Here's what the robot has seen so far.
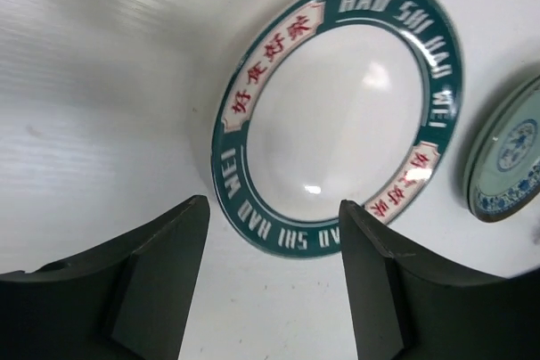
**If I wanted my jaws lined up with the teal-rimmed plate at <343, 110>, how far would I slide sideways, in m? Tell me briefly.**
Around 0.042 m right.

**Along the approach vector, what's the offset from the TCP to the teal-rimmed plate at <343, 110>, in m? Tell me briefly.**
Still 0.085 m.

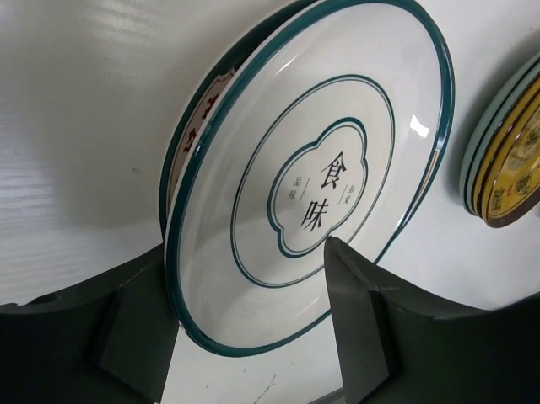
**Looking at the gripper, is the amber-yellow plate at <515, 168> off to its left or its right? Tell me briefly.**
Right, I think.

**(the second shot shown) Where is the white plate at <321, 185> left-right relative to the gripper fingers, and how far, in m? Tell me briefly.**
0.032 m right, roughly.

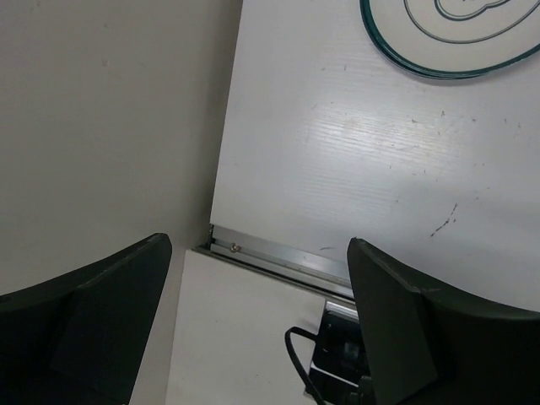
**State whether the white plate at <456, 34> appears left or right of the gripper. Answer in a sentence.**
I'd say right.

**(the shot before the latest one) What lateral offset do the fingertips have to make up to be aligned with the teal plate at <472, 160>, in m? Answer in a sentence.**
It's 0.152 m right.

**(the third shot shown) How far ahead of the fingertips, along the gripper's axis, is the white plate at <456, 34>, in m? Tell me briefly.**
About 0.232 m.

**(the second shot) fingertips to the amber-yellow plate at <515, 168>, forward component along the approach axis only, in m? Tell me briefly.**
About 0.115 m, forward only.

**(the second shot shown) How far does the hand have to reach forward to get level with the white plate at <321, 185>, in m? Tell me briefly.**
Around 0.036 m to go.

